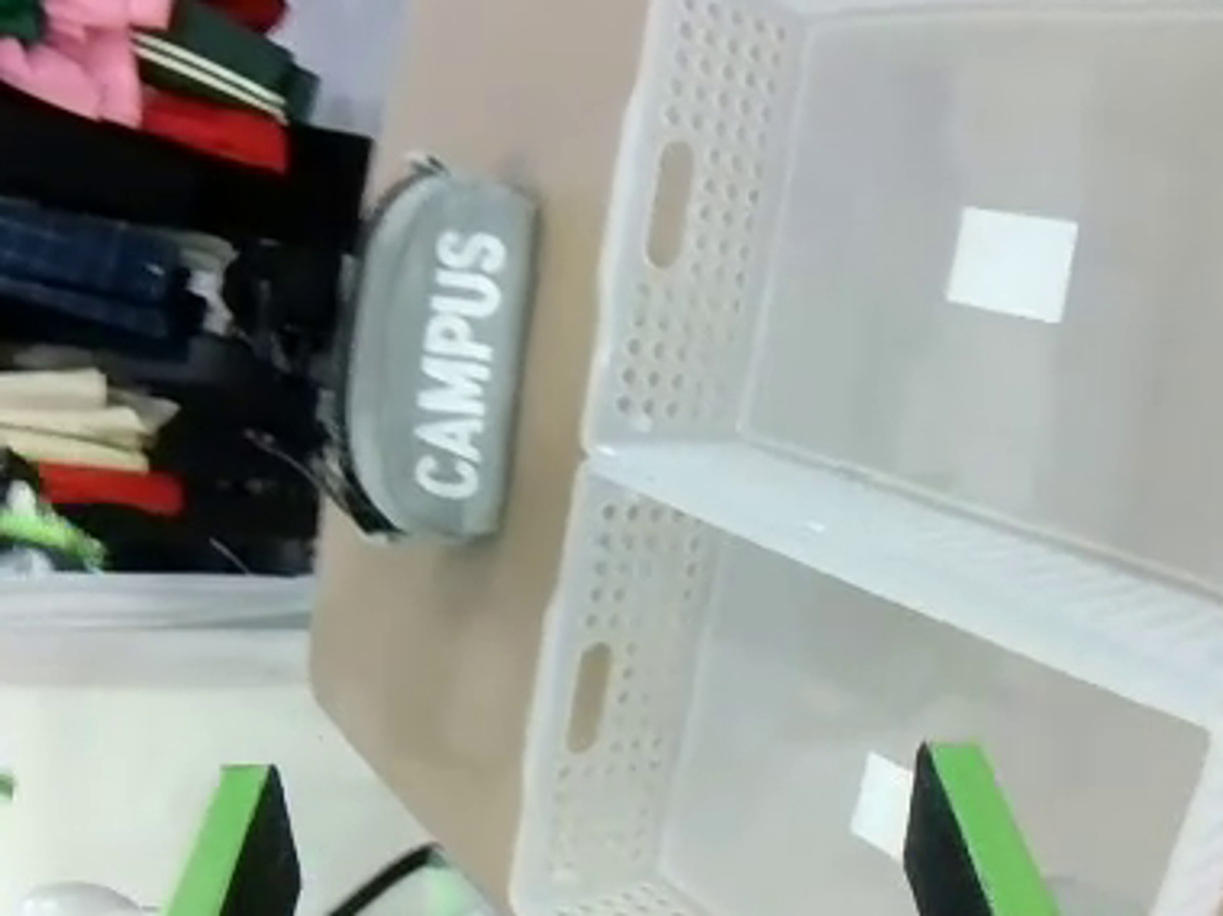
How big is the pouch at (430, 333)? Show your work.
Actual size ~ 20.4 cm
Edge pixels: (407, 534), (449, 168)
Size in the image = sqrt((449 - 407)**2 + (534 - 168)**2) = 368 px
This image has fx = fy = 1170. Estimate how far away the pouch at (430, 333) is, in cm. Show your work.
Distance from the camera = focal length * actual size / size in the image = 1170 * 20.4 / 368 = 64.9 cm
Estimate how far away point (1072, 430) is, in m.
0.37
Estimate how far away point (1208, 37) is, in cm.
32.6
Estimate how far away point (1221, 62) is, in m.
0.32
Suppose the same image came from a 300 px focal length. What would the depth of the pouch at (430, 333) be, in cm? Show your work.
Distance from the camera = focal length * actual size / size in the image = 300 * 20.4 / 368 = 16.6 cm
